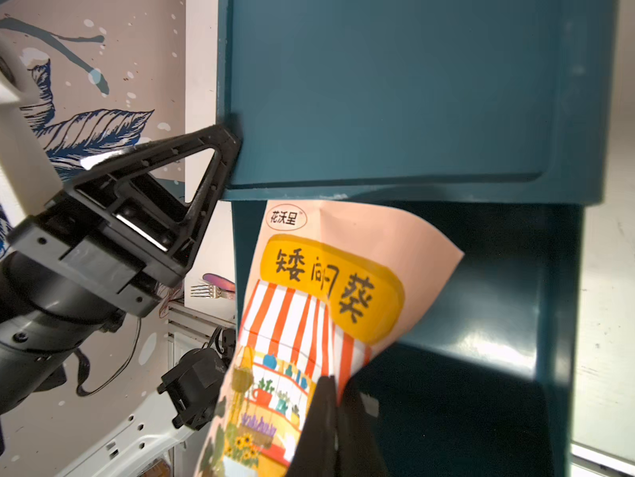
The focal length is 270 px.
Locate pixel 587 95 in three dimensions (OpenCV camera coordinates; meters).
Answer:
(0.081, -0.040, 0.075)

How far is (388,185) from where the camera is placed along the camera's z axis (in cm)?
11.6

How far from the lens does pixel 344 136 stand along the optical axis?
0.13 m

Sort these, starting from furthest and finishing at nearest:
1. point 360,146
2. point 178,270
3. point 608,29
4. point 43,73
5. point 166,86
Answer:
point 166,86
point 43,73
point 178,270
point 360,146
point 608,29

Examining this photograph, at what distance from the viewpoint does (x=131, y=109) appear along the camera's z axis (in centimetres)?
59.1

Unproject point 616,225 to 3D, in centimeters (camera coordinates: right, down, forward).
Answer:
(26.6, -1.0, 22.2)

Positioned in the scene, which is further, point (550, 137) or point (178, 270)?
point (178, 270)

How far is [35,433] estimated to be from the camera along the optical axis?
53.0 centimetres

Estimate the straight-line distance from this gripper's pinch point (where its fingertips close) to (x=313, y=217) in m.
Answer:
0.06

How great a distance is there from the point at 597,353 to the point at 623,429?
0.206ft

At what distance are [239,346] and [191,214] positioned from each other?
8.1 cm

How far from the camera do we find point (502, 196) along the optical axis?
0.09m

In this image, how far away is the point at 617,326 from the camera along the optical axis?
0.22 m

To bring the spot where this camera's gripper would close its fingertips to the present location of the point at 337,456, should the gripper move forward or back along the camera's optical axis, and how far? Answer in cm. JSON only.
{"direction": "back", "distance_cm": 3.1}

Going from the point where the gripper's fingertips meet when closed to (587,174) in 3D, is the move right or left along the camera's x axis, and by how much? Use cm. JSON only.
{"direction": "right", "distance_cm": 7.6}

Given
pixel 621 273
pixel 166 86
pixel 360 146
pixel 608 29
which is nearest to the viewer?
pixel 608 29

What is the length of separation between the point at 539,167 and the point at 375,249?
60 millimetres

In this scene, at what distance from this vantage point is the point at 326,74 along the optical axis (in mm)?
134

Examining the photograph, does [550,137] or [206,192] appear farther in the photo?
[206,192]

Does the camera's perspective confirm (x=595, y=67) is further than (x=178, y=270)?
No

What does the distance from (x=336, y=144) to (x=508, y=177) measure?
0.244 ft

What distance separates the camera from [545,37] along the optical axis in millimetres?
85

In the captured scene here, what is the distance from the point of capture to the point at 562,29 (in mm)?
81

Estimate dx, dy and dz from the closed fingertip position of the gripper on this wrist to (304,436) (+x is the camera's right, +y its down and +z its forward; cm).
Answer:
(-0.9, -0.4, -2.8)

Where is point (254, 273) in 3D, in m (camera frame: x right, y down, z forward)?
(-0.028, 0.014, 0.121)
